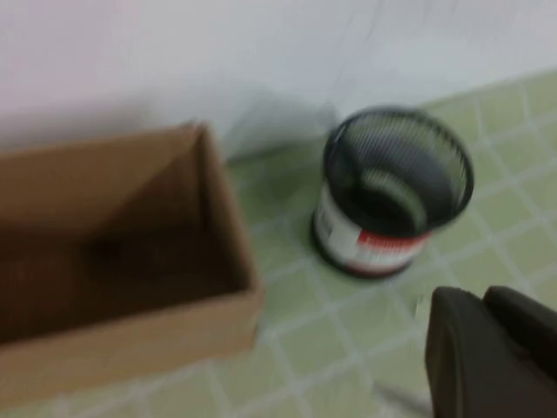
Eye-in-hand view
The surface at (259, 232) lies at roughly 410 millimeters from the camera.
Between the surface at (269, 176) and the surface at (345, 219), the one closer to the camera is the surface at (345, 219).
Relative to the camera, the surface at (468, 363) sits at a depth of 79 millimeters.
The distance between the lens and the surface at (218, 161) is 328 millimeters.
